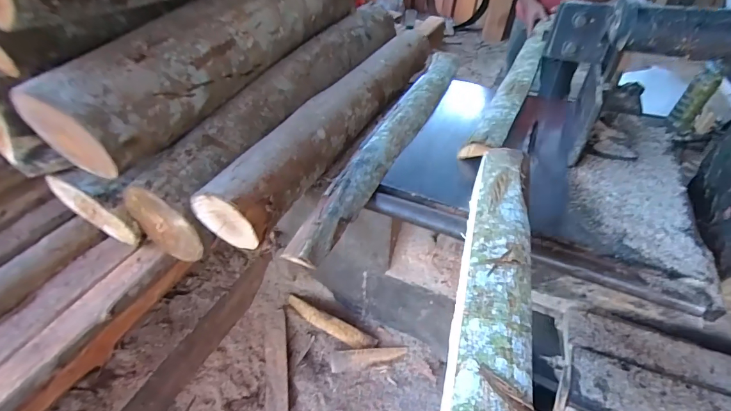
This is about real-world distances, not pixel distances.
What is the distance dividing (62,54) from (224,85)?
0.322 metres

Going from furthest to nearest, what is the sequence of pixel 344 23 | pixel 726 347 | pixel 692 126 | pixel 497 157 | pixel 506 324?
pixel 344 23 → pixel 692 126 → pixel 726 347 → pixel 497 157 → pixel 506 324

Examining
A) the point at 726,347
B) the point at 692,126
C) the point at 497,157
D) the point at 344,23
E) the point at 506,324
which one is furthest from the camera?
the point at 344,23

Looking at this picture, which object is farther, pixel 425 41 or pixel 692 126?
pixel 425 41

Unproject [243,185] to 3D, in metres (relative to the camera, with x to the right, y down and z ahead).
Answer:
(-0.262, -0.043, 0.773)

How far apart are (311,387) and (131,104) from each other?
1017 millimetres

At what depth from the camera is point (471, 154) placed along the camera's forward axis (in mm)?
909

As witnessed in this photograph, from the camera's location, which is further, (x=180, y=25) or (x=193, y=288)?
(x=193, y=288)

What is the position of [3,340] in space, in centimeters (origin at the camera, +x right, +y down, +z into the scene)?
(-84.6, 31.5, 84.2)

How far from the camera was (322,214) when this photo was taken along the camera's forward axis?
751mm

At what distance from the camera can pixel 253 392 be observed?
1201 mm

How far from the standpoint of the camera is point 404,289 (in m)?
1.158

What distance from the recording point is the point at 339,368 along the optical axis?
1272mm

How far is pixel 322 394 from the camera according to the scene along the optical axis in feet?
4.041

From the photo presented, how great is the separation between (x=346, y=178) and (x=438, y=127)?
0.383 meters

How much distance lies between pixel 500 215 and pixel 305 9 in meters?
0.911

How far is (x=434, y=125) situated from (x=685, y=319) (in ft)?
2.598

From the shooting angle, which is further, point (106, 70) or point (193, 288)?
point (193, 288)

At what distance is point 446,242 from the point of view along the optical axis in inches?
42.49

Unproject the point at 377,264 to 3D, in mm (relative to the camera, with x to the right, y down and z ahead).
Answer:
(37, 187, 1136)

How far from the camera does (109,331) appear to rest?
2.915 feet

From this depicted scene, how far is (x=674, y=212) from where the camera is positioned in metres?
0.785

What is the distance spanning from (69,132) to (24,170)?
0.859 ft
